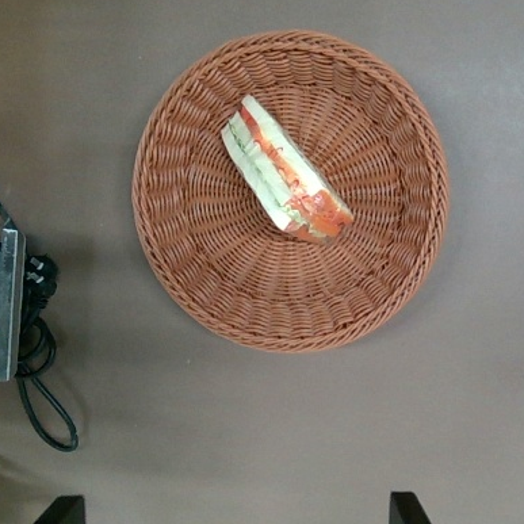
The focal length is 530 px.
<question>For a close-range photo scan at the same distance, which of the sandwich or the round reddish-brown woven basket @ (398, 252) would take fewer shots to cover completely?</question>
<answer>The sandwich</answer>
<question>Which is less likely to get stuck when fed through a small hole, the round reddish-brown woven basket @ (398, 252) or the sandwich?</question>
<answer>The sandwich</answer>
